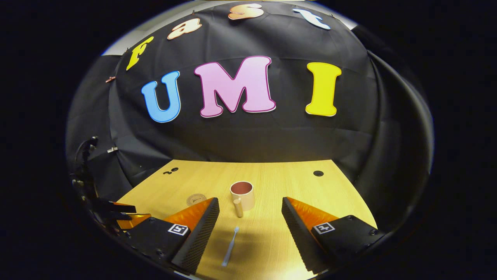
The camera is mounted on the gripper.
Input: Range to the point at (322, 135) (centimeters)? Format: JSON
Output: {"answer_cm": 58.6}
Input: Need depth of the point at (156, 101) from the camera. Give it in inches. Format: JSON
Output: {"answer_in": 21.2}
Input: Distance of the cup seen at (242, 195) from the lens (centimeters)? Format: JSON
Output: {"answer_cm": 33.6}
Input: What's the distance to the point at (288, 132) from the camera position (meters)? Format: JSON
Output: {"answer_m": 0.603}
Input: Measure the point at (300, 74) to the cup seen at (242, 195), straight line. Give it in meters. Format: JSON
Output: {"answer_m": 0.595}
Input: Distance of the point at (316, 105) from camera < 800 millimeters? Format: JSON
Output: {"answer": true}
